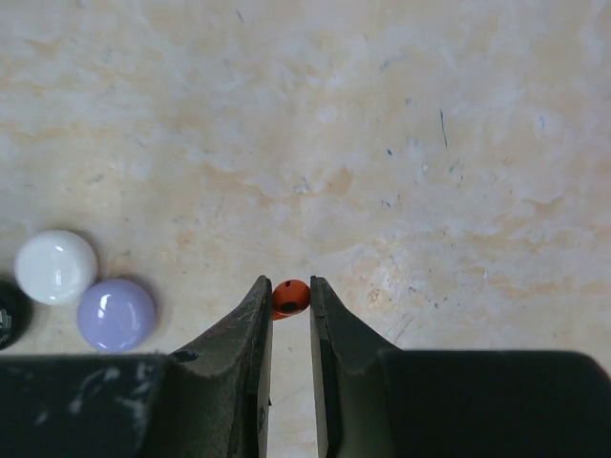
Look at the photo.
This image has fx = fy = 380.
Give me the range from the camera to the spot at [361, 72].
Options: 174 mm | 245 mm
245 mm
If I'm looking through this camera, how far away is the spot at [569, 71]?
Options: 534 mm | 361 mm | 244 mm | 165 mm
244 mm
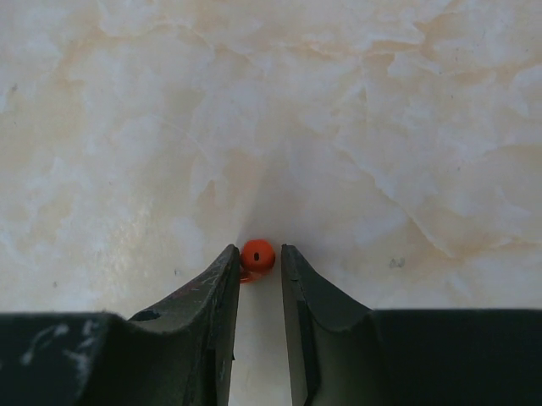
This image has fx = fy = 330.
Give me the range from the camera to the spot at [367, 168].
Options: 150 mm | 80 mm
150 mm
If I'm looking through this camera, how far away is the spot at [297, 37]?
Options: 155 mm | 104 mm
155 mm
